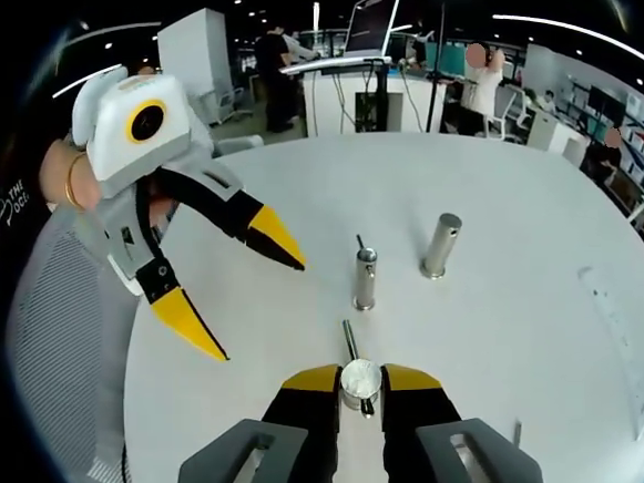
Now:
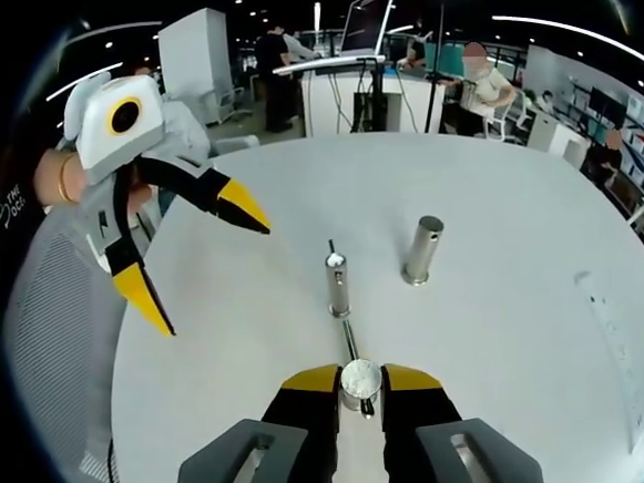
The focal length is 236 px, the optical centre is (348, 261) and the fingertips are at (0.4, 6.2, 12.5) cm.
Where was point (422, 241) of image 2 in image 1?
[442, 237]
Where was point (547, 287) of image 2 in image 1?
[550, 281]
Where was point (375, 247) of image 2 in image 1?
[392, 242]
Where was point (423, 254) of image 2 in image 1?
[442, 249]
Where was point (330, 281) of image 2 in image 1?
[359, 275]
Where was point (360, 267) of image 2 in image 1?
[381, 262]
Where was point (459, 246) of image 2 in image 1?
[472, 243]
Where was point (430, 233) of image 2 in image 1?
[450, 229]
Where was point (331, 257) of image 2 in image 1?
[364, 251]
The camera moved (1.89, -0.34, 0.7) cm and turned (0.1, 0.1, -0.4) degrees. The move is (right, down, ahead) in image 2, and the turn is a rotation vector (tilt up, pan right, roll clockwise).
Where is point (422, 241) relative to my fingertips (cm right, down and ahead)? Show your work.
Match in image 1: (442, 237)
Lens distortion: too large to triangulate
Depth by eye ≈ 17.2 cm
Right of the camera ≈ 5.6 cm
Down from the camera ≈ -1.5 cm
Offset = (right, down, depth) - fingertips = (5.6, -1.5, 17.2) - (0.4, 6.2, 12.5) = (5.2, -7.7, 4.7) cm
Between the fingers? no
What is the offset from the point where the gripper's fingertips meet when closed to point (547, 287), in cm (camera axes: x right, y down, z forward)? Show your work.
Match in image 1: (550, 281)
Lens distortion: too large to triangulate
Depth by eye ≈ 19.7 cm
Right of the camera ≈ 22.7 cm
Down from the camera ≈ 3.0 cm
Offset = (right, down, depth) - fingertips = (22.7, 3.0, 19.7) - (0.4, 6.2, 12.5) = (22.3, -3.2, 7.2) cm
Between the fingers? no
